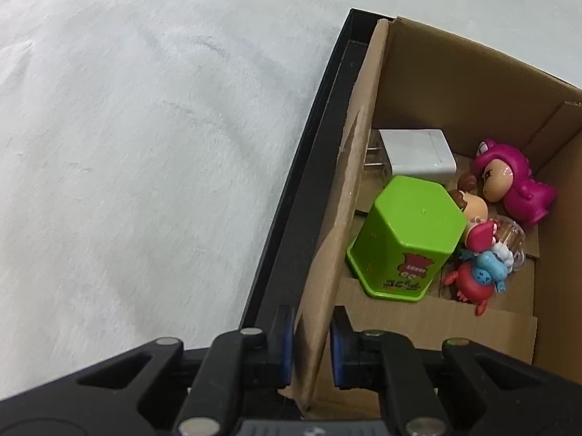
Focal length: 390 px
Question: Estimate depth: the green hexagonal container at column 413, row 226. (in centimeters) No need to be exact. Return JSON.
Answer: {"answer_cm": 18}

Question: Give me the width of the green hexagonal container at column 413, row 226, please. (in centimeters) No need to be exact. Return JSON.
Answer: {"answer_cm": 4}

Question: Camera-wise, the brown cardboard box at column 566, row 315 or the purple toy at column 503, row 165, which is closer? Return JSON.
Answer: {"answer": "brown cardboard box"}

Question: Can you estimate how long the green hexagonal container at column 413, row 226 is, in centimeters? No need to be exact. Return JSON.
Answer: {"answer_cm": 7}

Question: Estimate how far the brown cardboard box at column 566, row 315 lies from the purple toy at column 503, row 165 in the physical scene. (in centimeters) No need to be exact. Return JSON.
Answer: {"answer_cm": 10}

